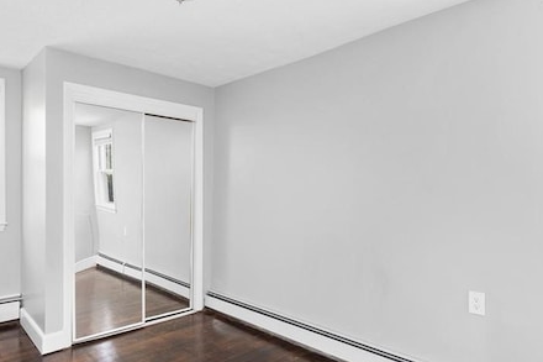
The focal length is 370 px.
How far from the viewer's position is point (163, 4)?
7.55ft

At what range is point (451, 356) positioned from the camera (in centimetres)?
228

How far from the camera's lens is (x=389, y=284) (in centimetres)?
259

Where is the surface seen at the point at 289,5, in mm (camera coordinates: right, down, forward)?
(103, -1060, 2331)

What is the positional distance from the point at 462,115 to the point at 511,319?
1192 mm

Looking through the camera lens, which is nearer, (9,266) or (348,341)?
(348,341)

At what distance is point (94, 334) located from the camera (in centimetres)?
309

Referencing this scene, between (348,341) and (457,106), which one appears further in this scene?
(348,341)

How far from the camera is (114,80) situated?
3285 millimetres

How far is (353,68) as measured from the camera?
2.88 meters

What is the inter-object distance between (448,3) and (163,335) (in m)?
3.28

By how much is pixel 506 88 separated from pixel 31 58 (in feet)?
11.8

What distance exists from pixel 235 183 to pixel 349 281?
5.20 feet

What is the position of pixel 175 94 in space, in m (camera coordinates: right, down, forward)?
(-0.97, -0.86, 3.75)

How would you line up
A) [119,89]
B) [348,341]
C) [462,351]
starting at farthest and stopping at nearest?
[119,89] → [348,341] → [462,351]

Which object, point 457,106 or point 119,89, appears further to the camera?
point 119,89

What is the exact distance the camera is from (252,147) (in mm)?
3665

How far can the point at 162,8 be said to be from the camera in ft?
7.70

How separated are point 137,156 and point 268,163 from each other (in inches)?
48.1

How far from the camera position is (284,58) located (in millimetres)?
3248

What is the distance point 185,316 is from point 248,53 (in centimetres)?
259

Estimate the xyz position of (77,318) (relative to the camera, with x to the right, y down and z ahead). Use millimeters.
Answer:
(-1662, 1171, 3044)

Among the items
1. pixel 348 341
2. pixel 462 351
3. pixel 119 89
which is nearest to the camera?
pixel 462 351
